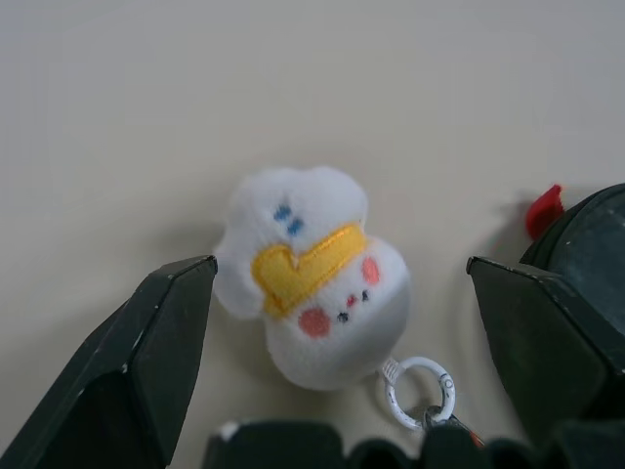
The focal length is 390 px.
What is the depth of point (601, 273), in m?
0.126
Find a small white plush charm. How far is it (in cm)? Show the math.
Pixel: (312, 278)
Edges: (251, 177), (366, 374)
Apparent span = √((366 - 251)² + (374 - 177)²) = 228 px
Real span ≈ 6.8 cm
Depth = focal length · real span / apparent span = 390 · 6.8 / 228 = 11.6 cm
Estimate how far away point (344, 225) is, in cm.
11.3
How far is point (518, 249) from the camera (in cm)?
14.7
